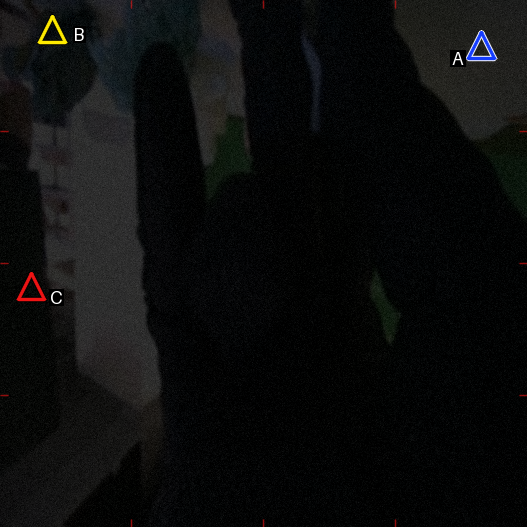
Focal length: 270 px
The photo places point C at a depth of 60 cm.
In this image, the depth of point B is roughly 14 cm.
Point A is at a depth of 14 cm.
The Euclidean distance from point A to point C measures 80 cm.
